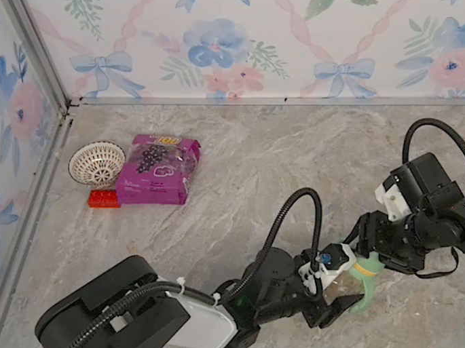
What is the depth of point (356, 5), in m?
1.076
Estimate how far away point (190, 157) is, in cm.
106.6
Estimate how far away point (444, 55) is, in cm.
117.8
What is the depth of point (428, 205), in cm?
66.0
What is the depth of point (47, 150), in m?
1.201
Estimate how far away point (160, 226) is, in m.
1.019
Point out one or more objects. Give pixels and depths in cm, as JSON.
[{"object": "purple snack bag", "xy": [157, 168], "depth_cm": 102.3}, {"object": "red toy brick", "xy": [97, 197], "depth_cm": 104.2}, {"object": "white mesh basket", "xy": [98, 162], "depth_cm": 109.6}]
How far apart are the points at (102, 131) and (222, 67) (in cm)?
31.8
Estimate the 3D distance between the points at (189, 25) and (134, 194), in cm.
38.8
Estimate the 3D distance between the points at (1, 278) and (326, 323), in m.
0.653
